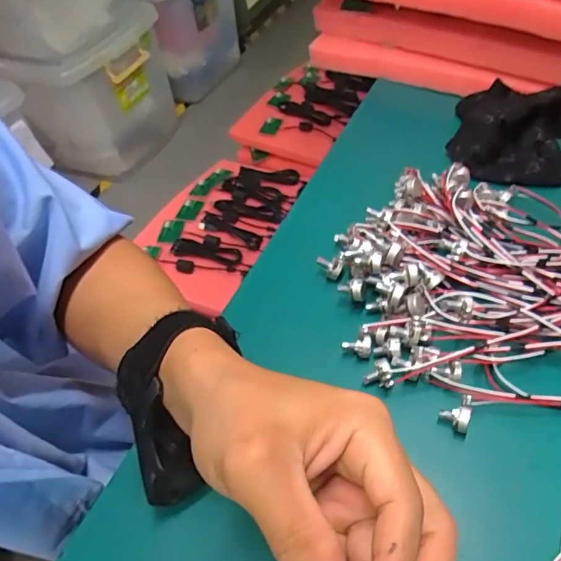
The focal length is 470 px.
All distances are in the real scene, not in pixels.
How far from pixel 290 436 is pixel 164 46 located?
1832mm

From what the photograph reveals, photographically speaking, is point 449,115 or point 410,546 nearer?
point 410,546

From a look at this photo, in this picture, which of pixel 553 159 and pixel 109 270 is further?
pixel 553 159

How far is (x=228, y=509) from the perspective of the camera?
0.34 m

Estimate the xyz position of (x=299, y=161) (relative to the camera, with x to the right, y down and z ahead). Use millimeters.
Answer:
(59, -286, 1199)

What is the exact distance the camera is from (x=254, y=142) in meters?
1.23

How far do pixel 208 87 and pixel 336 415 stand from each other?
75.36 inches

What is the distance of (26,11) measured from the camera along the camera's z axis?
4.241 ft

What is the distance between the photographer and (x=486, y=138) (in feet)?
1.39

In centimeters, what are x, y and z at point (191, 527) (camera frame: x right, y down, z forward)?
(-6.0, 17.6, 33.7)

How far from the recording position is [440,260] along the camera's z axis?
13.42 inches

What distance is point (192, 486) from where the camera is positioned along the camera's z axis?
273 millimetres

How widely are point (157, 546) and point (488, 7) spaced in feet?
1.78

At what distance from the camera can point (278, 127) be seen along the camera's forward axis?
48.52 inches

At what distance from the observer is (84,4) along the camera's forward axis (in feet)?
4.59

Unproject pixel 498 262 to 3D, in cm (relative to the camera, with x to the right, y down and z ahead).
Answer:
(16.4, -1.3, 33.3)

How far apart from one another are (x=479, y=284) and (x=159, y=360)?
22.4 cm

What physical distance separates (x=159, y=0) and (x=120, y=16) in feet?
0.93

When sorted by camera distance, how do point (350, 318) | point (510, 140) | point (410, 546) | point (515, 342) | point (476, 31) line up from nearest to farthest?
1. point (410, 546)
2. point (515, 342)
3. point (350, 318)
4. point (510, 140)
5. point (476, 31)

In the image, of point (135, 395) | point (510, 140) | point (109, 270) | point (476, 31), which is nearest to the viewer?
point (135, 395)

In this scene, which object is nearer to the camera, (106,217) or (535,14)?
(106,217)

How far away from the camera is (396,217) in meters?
0.37

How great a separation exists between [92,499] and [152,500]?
5.7cm
